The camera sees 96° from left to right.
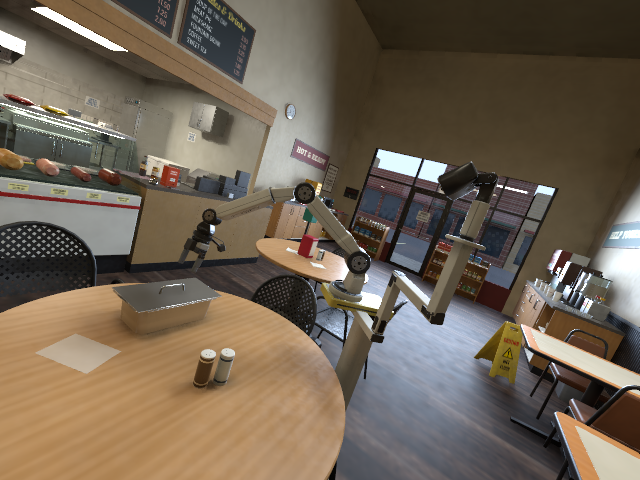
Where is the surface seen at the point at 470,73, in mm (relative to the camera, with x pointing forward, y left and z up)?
(6866, -3587, 3968)

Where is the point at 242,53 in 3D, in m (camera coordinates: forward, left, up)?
(4.636, 1.247, 3.001)

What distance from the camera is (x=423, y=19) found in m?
6.279

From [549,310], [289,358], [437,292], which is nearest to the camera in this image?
[437,292]

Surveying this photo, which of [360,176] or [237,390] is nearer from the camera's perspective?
[237,390]

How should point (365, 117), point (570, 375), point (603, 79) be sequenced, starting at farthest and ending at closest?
1. point (365, 117)
2. point (603, 79)
3. point (570, 375)

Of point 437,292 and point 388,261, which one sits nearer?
point 437,292

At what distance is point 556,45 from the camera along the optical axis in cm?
576.8

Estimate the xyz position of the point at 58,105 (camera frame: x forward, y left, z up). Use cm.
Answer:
(677.2, 614.7, 316.1)

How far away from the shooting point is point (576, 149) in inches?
231.07

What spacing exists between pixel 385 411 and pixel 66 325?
200.2cm

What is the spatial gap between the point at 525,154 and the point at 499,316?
356.2 centimetres

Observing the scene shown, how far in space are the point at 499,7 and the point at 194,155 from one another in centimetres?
689.2

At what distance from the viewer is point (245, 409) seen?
77.9 centimetres

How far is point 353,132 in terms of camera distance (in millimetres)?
8316

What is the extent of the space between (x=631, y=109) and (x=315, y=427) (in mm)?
8121

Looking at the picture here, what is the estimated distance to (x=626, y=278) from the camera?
3823 mm

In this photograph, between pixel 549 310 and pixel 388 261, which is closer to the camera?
pixel 549 310

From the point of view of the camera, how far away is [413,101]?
296.69 inches

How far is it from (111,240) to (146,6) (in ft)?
9.551

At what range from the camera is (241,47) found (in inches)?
180.56

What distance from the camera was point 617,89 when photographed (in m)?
5.572

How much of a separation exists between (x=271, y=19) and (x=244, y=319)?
547.9cm
